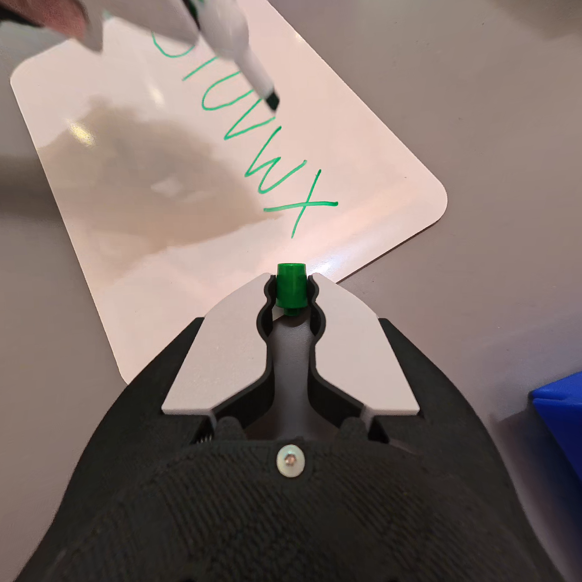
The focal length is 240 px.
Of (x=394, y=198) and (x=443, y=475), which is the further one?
(x=394, y=198)

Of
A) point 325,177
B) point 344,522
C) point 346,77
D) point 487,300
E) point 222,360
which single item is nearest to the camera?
point 344,522

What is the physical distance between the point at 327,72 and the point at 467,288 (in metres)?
0.193

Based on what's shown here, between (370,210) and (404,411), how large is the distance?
5.09 inches

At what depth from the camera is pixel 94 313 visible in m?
0.154

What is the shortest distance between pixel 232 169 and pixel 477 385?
0.202 metres

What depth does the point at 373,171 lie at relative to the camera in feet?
0.547

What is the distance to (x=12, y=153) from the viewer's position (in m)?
0.194

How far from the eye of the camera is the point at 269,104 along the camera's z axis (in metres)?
0.108

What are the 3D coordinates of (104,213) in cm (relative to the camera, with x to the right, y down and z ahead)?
(-13.2, -5.5, 17.3)

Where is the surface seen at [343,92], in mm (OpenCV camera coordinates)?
(40, -152, 187)

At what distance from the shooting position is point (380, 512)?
0.043m

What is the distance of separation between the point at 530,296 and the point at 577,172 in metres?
0.094

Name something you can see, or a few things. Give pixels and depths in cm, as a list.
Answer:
- marker [239, 44]: 9.1 cm
- whiteboard [362, 151]: 17.2 cm

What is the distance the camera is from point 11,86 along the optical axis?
0.215 metres

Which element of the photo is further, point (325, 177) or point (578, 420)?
point (325, 177)

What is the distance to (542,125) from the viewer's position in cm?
16.7

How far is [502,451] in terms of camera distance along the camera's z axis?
0.121 m
